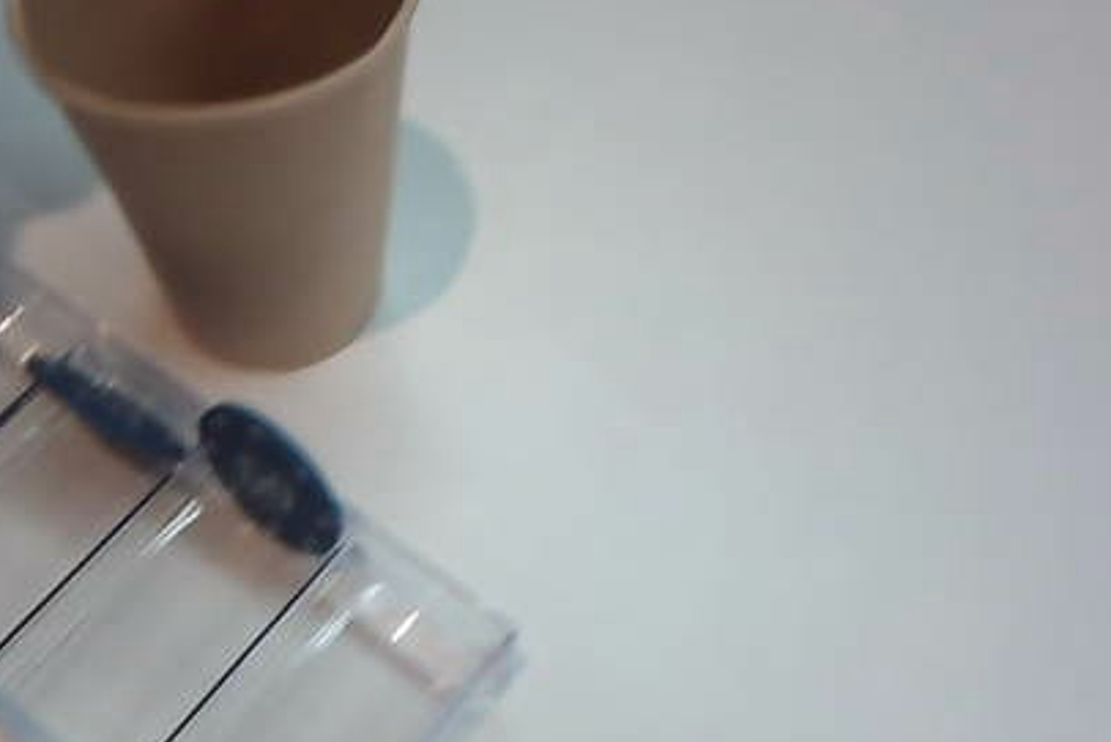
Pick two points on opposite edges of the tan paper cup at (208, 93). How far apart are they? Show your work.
Physical span ≈ 6.7 cm
Edge pixels: (35, 70), (395, 119)
Span in the image = sqrt((395 - 35)^2 + (119 - 70)^2) = 363 px
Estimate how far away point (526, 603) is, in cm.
26.3
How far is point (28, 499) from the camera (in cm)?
28.0
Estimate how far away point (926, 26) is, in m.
0.336
